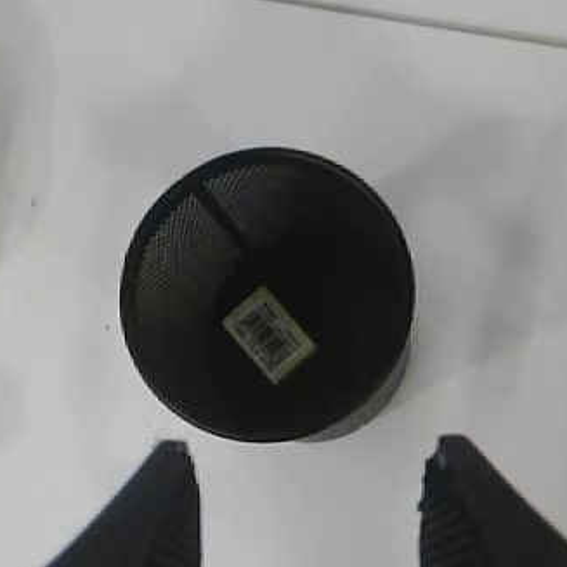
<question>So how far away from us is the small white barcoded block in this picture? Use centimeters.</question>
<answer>32.7 cm or so.</answer>
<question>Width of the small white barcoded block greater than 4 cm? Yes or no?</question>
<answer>no</answer>
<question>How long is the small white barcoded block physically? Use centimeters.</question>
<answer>close to 3.4 cm</answer>
